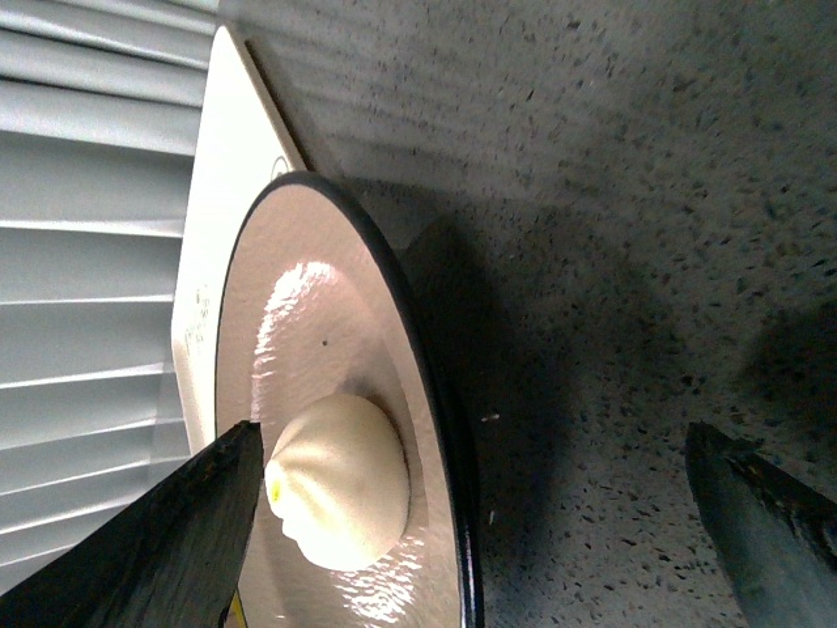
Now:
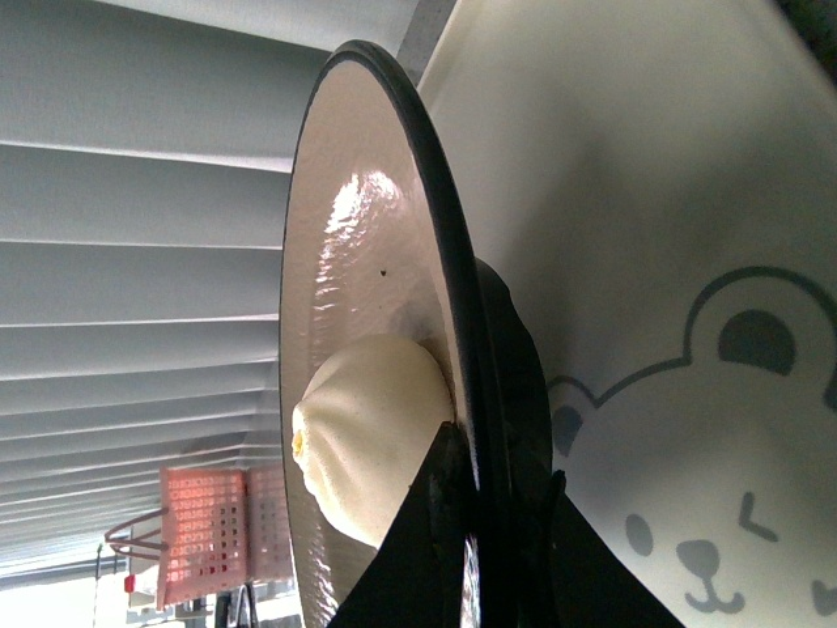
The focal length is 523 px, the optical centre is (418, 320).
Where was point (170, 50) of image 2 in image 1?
[50, 155]
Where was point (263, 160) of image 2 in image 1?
[118, 218]
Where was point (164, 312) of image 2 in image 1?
[47, 369]
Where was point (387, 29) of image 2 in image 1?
[183, 130]
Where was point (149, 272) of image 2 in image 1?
[33, 335]
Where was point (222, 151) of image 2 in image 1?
[89, 213]
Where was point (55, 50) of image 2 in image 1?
out of view
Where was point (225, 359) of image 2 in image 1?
[105, 423]
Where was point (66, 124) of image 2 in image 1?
out of view
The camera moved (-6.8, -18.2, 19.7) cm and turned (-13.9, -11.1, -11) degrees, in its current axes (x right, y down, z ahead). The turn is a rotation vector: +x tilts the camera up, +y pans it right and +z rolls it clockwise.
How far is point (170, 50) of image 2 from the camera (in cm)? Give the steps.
Same point in image 1: (50, 155)
Lens distortion: small
With the camera's turn undone = (50, 155) rotated by (13.9, 11.1, 11) degrees = (199, -33)
Disparity in y = -33 - 50 = -83 px
Pixels from centre = -33 - 320 = -353 px
Depth = (focal length · move down - pixels from centre · move ahead) / disparity = (523 · (-18.2) - (-353) · 19.7) / (-83) = (-9518.6 - (-6954.1)) / (-83) = -2564.5 / (-83) = 30.9 cm
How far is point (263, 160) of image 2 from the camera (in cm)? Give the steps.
Same point in image 1: (118, 218)
Lens distortion: small
With the camera's turn undone = (118, 218) rotated by (13.9, 11.1, 11) degrees = (257, 45)
Disparity in y = 45 - 160 = -115 px
Pixels from centre = 45 - 320 = -275 px
Depth = (focal length · move down - pixels from centre · move ahead) / disparity = (523 · (-18.2) - (-275) · 19.7) / (-115) = (-9518.6 - (-5417.5)) / (-115) = -4101.1 / (-115) = 35.7 cm
